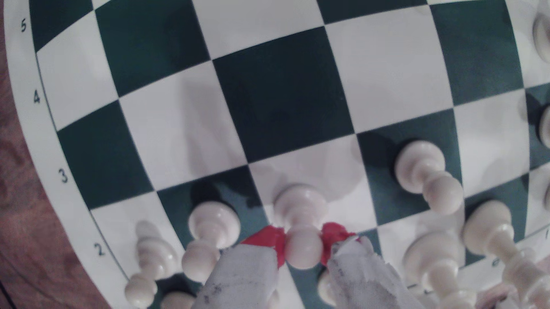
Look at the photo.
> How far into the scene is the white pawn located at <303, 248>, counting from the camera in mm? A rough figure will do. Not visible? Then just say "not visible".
100
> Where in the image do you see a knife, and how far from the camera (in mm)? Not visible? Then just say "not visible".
not visible
